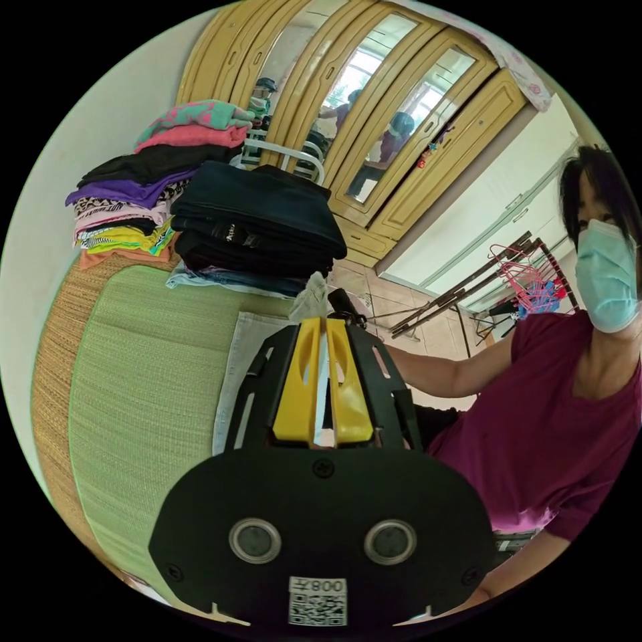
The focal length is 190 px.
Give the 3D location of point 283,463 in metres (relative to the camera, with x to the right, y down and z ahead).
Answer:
(-0.012, 0.041, 0.048)

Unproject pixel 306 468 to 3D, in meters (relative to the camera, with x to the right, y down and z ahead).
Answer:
(-0.005, 0.042, 0.047)

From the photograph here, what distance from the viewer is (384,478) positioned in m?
0.04

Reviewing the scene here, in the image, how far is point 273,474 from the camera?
0.147ft

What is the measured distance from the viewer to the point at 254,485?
41mm

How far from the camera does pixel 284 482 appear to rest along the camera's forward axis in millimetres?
43

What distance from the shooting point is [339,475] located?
4.5cm

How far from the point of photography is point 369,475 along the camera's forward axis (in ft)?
0.15

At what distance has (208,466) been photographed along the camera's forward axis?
0.143ft

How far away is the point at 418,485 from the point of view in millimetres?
40

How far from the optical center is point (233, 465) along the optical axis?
0.04 meters

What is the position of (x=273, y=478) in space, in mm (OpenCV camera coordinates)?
(-15, 44, 44)
